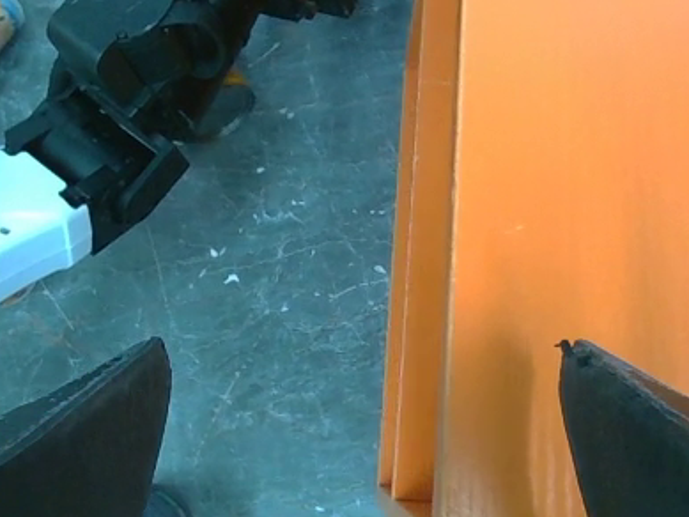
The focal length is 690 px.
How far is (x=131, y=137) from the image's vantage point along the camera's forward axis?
0.403 m

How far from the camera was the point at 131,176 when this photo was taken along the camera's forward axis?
0.409m

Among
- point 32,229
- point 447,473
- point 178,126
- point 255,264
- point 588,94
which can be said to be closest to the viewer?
point 447,473

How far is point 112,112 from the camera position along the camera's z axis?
38.4cm

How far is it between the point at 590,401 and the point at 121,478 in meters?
0.086

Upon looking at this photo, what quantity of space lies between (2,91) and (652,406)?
58.8cm

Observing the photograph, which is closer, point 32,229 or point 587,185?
point 587,185

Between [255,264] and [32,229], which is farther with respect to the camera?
[255,264]

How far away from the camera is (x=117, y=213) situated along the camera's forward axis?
0.414 m

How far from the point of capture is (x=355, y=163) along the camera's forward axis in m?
0.550

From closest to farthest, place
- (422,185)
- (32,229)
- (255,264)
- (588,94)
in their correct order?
(588,94)
(422,185)
(32,229)
(255,264)

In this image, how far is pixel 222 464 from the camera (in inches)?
19.13

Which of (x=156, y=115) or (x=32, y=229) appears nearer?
(x=32, y=229)

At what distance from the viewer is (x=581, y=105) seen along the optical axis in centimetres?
17.7

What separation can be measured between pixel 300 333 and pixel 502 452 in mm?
365

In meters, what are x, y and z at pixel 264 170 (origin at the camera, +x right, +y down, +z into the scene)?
(-0.062, -0.068, 0.548)

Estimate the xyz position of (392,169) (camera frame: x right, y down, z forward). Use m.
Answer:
(0.038, -0.070, 0.548)

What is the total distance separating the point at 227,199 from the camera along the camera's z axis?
54.2 centimetres

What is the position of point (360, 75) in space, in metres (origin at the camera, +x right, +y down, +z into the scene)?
(0.014, -0.150, 0.572)

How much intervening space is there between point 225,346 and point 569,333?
1.244 feet

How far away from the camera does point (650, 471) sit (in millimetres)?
99

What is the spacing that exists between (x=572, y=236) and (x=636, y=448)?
7.2 centimetres

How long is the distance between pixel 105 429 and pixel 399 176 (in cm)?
43.8
